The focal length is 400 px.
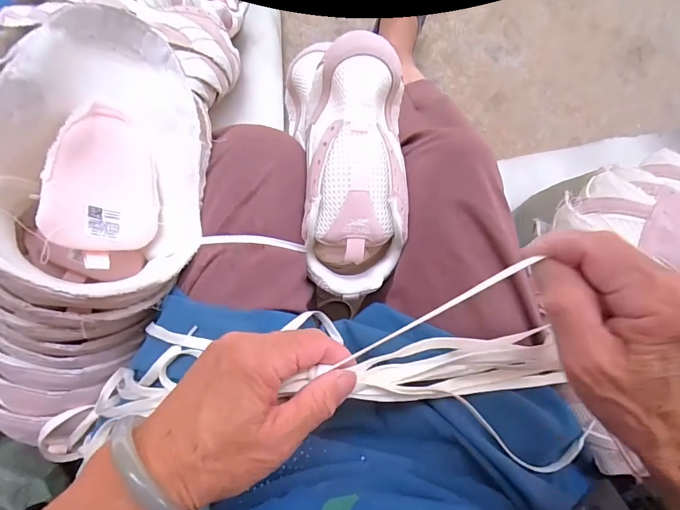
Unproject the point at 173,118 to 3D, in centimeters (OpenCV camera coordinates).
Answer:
(-13.6, -11.3, 33.7)

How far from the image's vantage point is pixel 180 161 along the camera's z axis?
1.092 feet

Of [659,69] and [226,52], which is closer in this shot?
[226,52]

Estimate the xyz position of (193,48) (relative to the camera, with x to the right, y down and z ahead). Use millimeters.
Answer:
(-210, -299, 590)

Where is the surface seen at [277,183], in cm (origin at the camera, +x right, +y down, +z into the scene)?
(-5.1, -5.9, 33.1)

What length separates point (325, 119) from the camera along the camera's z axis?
35.0 centimetres

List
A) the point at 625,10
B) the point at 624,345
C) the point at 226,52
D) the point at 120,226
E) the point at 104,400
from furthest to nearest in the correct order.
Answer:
the point at 625,10 → the point at 226,52 → the point at 104,400 → the point at 120,226 → the point at 624,345

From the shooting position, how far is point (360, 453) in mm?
285

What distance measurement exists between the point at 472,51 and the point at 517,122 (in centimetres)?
17.1

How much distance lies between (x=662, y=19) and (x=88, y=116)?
1.008 m

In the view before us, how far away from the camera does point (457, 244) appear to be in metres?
0.334

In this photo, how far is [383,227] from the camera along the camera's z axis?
0.342 m

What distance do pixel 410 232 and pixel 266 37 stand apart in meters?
0.537

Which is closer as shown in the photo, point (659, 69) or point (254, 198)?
point (254, 198)

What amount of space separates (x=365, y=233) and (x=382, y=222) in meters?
0.019

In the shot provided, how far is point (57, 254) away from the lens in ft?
1.085

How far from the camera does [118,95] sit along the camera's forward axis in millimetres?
333

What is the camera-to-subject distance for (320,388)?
0.715ft

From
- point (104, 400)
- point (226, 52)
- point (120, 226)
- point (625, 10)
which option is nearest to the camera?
point (120, 226)

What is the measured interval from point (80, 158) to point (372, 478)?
302 mm

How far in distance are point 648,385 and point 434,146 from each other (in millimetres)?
259

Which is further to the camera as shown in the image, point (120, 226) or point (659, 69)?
point (659, 69)

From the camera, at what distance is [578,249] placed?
7.33 inches
